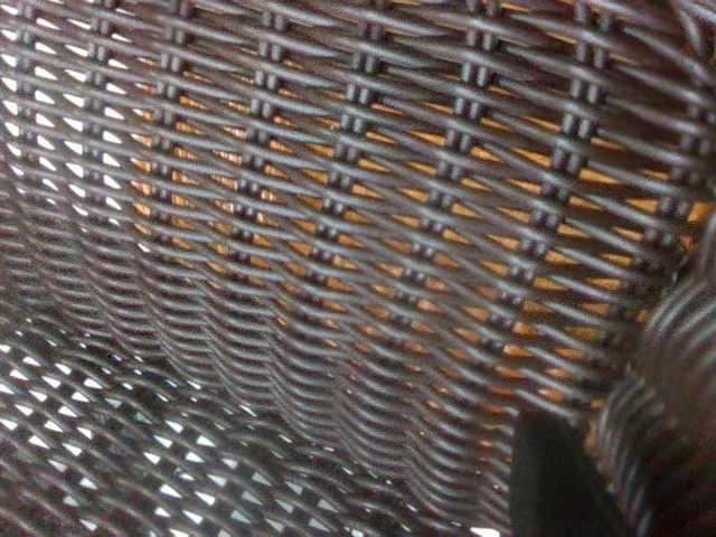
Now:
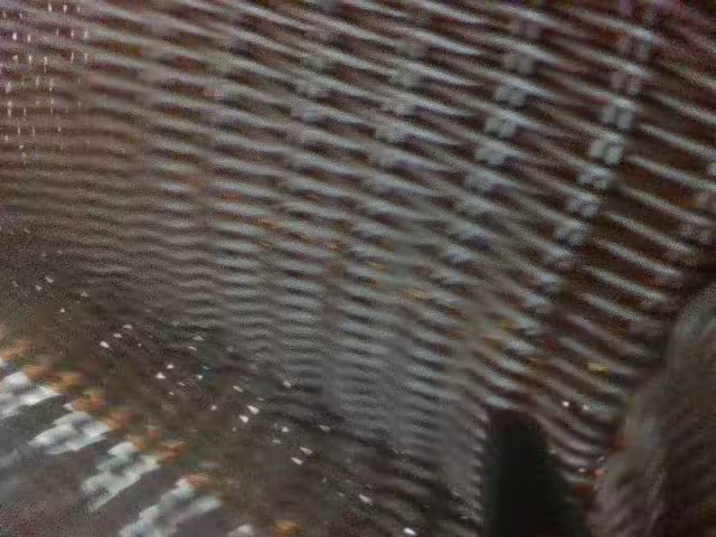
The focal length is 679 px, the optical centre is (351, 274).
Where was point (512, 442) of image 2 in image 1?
on the gripper
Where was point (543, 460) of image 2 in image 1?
on the gripper
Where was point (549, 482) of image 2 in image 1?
on the gripper
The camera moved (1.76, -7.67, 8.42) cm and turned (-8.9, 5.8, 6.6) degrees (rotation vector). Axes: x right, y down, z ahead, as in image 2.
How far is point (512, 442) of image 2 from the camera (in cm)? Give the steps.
In image 1: it moves with the camera, so can't triangulate
Depth by eye: about 10.9 cm
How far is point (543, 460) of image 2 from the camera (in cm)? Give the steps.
In image 1: it moves with the camera, so can't triangulate
Depth by eye: about 10.4 cm
